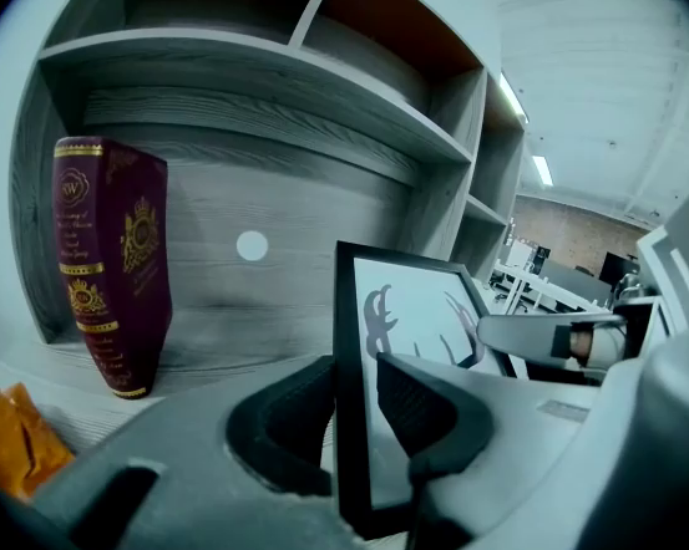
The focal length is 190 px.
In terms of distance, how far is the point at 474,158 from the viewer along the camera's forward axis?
0.242m

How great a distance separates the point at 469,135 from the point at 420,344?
1.148 ft

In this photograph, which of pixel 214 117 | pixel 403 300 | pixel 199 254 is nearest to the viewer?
pixel 403 300

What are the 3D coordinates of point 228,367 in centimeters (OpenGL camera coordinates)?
(-13.6, -11.0, -19.0)

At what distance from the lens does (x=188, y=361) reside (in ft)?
0.578

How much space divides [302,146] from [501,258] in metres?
2.513

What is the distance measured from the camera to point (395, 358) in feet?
0.334

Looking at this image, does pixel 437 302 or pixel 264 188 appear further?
pixel 264 188

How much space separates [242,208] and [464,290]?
30.8 centimetres

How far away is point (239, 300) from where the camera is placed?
303 millimetres

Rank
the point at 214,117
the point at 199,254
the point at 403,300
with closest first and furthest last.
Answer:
the point at 403,300
the point at 214,117
the point at 199,254

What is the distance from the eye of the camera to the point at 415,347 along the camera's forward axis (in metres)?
0.134

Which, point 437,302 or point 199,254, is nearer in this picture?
point 437,302

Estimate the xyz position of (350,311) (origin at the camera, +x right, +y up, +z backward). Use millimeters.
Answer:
(5, -27, -137)

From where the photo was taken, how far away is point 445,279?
0.175m

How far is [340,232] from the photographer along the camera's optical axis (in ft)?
1.117

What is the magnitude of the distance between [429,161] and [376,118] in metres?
0.160

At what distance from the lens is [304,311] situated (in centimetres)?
34.3

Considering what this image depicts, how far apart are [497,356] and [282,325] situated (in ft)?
0.930

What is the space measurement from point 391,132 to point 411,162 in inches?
4.33

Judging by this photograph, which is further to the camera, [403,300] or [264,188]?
[264,188]

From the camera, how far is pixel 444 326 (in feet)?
0.478

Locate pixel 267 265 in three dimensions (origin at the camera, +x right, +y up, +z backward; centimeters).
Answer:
(-13.0, 1.5, -30.4)
